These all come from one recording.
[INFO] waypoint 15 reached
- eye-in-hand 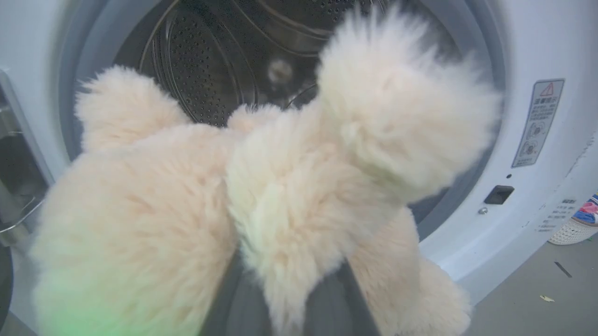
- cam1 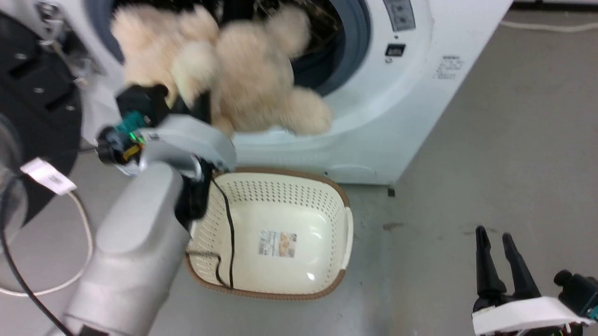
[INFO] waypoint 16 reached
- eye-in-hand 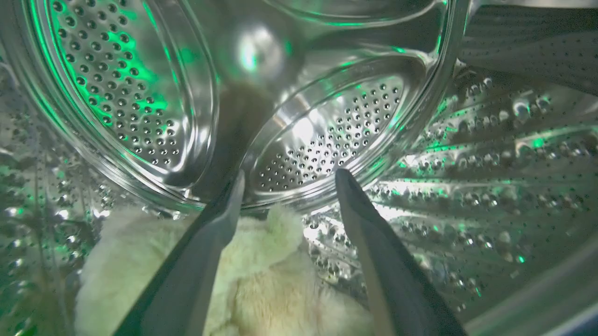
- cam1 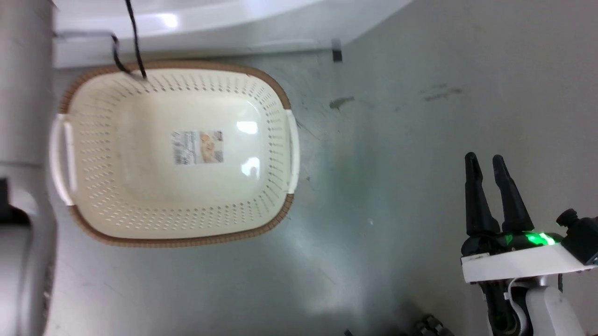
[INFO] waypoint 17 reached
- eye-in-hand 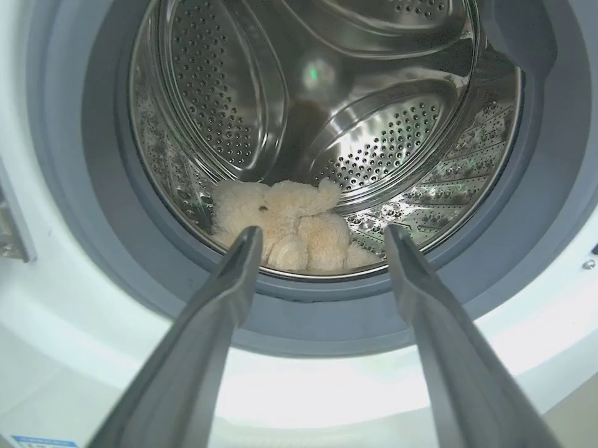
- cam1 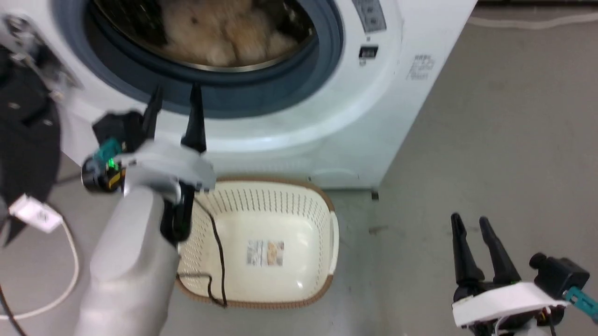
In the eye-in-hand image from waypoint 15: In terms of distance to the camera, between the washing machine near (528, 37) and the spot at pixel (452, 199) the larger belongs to the spot at pixel (452, 199).
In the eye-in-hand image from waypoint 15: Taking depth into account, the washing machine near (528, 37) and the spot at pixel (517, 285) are 0.93m apart.
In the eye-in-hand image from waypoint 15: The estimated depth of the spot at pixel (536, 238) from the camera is 0.24m.
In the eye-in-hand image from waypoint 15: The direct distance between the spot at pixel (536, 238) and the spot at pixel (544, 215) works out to 0.04m.
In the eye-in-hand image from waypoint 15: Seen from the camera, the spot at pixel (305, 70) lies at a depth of 0.51m.
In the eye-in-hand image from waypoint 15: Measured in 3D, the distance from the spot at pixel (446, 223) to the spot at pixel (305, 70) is 0.41m.
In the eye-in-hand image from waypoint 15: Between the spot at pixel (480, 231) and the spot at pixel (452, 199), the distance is 0.08m.
